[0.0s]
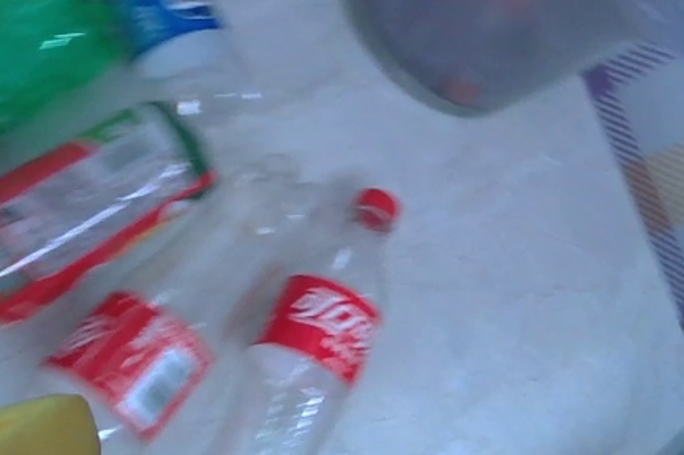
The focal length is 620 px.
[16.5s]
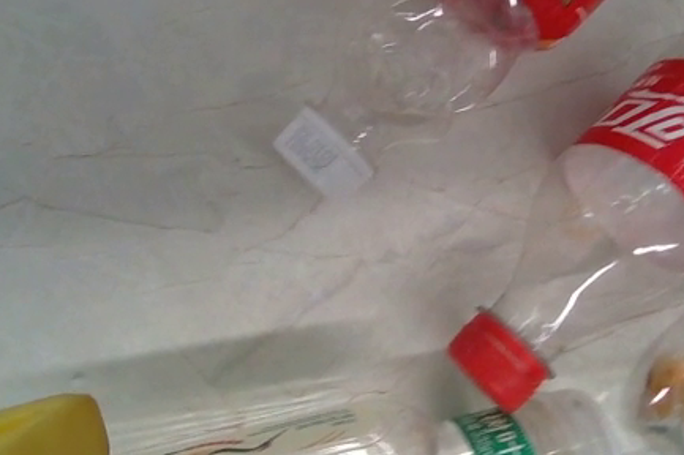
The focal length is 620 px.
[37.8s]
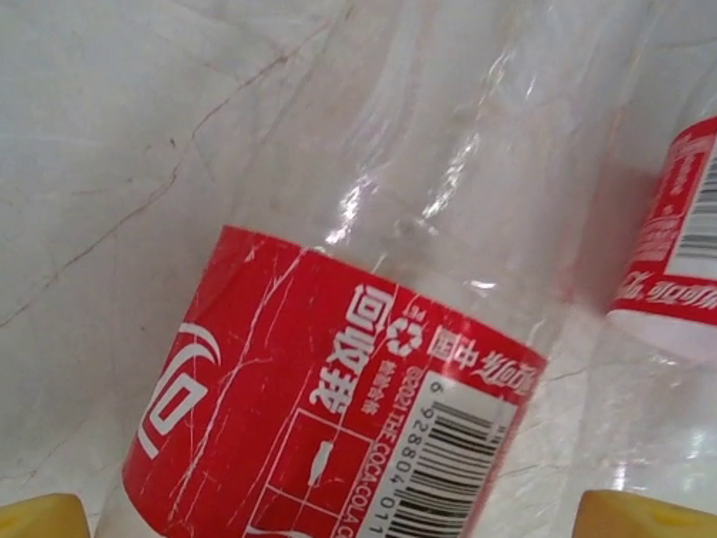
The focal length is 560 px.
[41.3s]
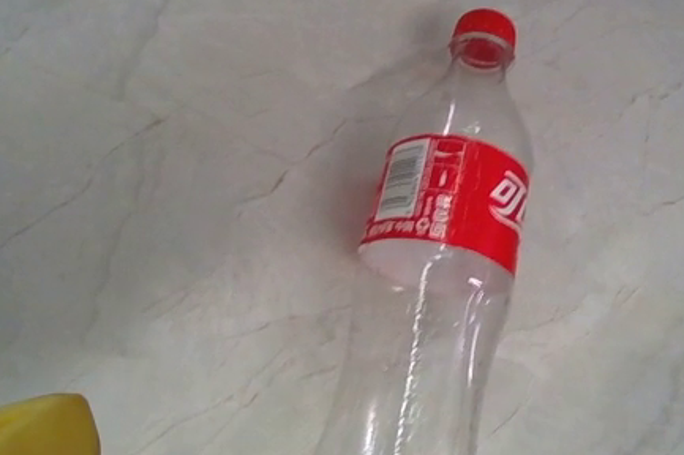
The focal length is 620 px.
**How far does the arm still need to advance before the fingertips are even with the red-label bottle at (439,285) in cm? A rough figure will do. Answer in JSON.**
{"result_cm": 12}

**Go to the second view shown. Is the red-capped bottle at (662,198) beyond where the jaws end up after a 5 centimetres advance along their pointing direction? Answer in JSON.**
{"result": true}

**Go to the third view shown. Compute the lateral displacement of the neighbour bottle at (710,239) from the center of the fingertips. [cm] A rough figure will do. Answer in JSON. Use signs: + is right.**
{"right_cm": 8}

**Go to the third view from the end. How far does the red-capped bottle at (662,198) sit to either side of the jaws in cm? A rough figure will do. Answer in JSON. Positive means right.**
{"right_cm": 8}

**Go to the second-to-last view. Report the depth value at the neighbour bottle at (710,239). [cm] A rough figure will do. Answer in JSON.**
{"result_cm": 11}

